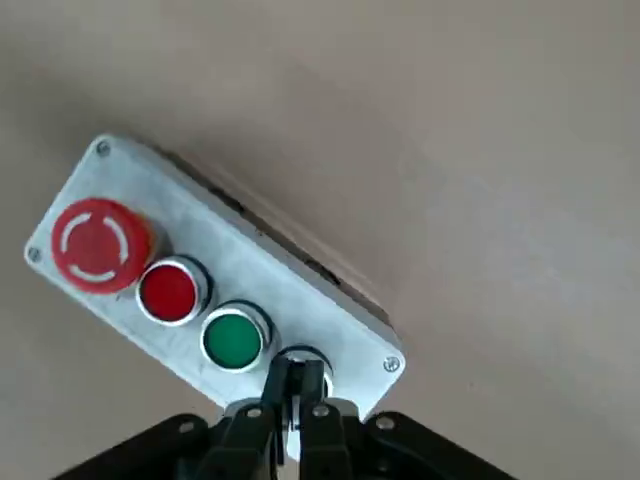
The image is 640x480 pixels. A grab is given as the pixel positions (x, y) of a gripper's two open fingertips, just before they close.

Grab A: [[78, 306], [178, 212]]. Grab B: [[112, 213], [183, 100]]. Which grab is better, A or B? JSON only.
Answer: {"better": "A", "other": "finger_hits_object"}

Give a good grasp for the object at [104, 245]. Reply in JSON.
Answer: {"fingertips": [[122, 175], [153, 342]]}

